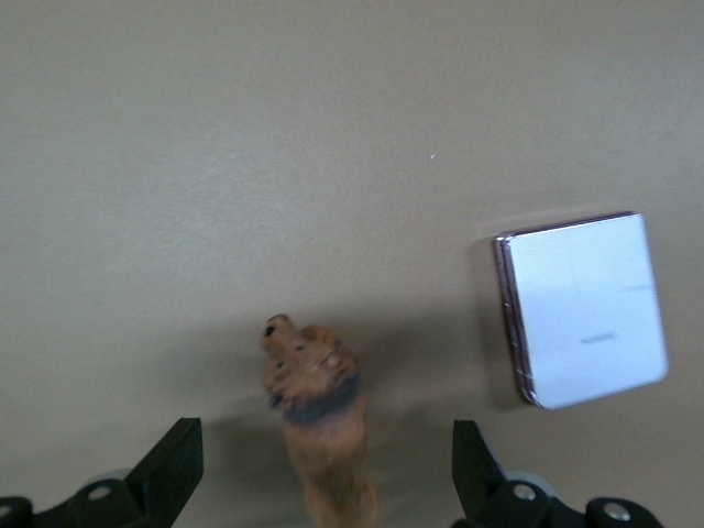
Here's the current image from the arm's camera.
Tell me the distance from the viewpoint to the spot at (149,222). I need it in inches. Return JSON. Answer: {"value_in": 7.5}
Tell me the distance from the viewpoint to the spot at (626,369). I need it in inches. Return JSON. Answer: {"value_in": 8.4}
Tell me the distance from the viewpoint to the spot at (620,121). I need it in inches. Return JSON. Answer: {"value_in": 8.6}
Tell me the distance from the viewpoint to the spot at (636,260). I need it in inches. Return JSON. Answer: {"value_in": 8.4}
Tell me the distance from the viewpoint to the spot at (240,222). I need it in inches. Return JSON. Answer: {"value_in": 7.7}
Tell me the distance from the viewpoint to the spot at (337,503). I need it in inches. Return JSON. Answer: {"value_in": 6.4}
